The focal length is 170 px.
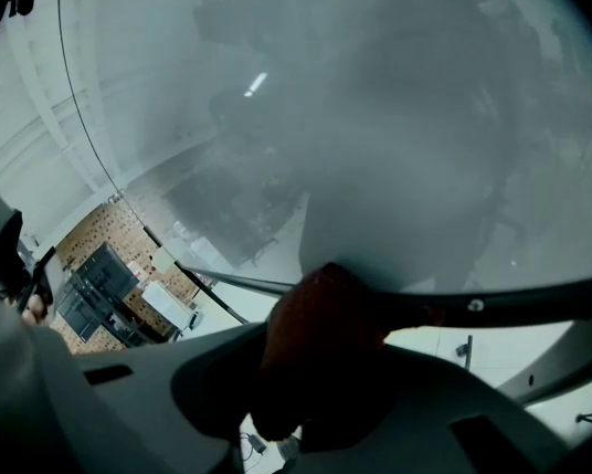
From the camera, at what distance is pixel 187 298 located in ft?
8.420

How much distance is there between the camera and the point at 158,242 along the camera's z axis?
79.4 cm

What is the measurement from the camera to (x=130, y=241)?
6.597 feet

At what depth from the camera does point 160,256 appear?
709 mm

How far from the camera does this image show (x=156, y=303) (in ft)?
6.346

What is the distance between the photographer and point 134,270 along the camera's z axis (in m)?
1.808

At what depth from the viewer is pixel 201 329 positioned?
1.930 m

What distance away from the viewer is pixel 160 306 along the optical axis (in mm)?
1967
